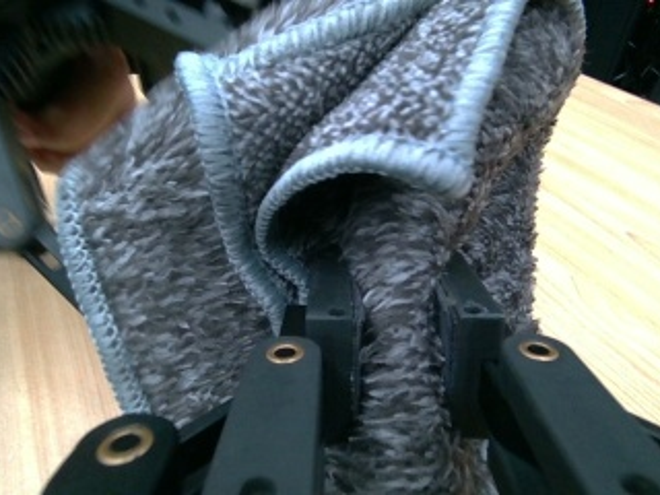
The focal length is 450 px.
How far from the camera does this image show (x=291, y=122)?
0.084m

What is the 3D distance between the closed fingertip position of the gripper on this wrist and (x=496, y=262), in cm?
3.2

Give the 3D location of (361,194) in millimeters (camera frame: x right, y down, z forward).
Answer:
(7, -11, 92)

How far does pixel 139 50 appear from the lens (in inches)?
5.38

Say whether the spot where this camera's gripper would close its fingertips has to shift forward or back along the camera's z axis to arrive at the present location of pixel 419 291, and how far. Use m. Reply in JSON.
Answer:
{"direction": "back", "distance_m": 0.027}

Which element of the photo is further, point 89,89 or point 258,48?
point 89,89

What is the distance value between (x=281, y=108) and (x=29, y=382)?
0.687 feet

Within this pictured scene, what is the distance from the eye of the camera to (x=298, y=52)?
0.083 m

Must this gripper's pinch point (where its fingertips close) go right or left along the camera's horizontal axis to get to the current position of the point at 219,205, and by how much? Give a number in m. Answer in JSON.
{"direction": "left", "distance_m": 0.034}

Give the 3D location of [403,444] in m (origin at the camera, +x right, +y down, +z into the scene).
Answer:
(0.013, 0.035, 0.078)

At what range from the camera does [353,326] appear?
7.5cm

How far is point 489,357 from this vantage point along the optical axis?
0.076 m

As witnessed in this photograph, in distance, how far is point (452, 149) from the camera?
75 mm

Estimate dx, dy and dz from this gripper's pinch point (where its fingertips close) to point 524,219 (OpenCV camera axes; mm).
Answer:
(44, -17, 16)

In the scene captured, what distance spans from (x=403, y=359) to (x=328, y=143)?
0.041 metres

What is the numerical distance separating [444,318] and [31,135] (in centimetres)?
15.2

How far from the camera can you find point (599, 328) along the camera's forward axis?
22.6cm

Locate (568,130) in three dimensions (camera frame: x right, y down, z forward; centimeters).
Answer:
(20.0, -9.8, 36.7)

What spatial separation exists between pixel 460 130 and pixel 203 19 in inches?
3.76

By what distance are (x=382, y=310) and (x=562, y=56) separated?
0.220 feet

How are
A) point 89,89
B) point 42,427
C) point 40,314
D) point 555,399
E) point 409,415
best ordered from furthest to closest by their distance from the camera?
point 40,314, point 42,427, point 89,89, point 409,415, point 555,399

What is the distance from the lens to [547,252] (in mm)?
266

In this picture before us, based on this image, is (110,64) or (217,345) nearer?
(217,345)

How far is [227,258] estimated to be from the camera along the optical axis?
0.093 meters

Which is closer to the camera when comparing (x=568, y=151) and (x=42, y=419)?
(x=42, y=419)

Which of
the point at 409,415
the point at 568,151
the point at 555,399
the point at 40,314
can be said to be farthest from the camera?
the point at 568,151
